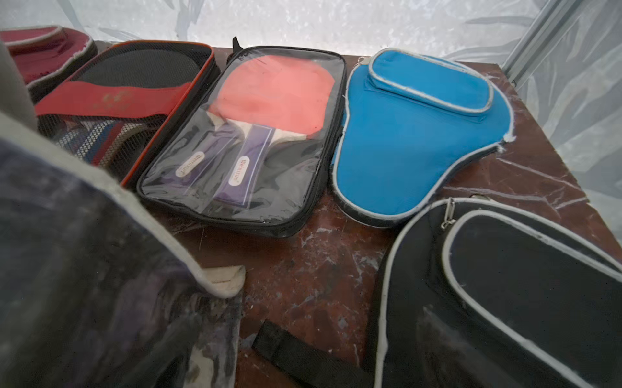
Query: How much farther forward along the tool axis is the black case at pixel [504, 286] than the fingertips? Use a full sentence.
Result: In the gripper's forward direction, the gap from the tips to the black case at pixel [504, 286] measures 40 mm.
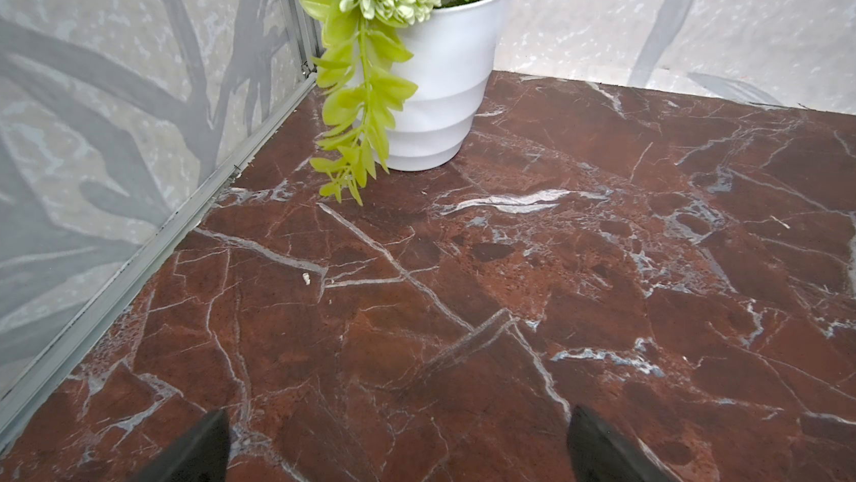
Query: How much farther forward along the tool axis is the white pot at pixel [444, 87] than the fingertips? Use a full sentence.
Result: In the gripper's forward direction, the gap from the tips to the white pot at pixel [444, 87] measures 163 mm.
